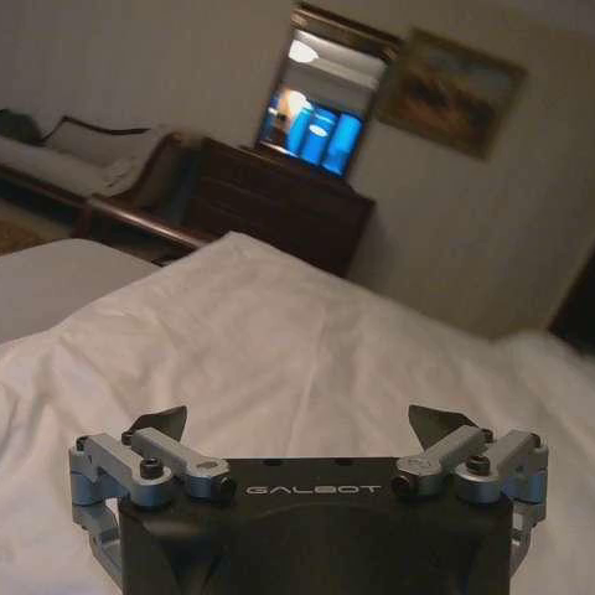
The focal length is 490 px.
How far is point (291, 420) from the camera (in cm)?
67.5
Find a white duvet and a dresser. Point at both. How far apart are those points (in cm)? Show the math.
White duvet: pixel (288, 362), depth ≈ 85.7 cm
Dresser: pixel (293, 207), depth ≈ 307.7 cm
Gap in the image plane ≈ 71.6 cm
Depth gap = 307.7 − 85.7 = 222.0 cm
Total distance = √(gap in the image plane² + depth gap²) = √(71.6² + 222.0²) = 233.3 cm
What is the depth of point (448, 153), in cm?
334.8
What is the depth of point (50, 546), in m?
0.38
